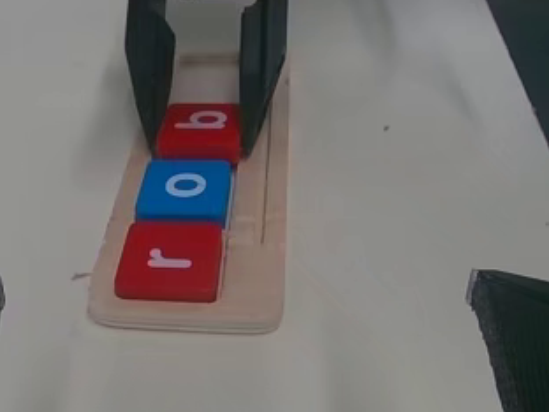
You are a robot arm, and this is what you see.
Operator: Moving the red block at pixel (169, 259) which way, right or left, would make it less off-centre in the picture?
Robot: right
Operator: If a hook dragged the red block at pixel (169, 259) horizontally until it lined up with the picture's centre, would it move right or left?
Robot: right
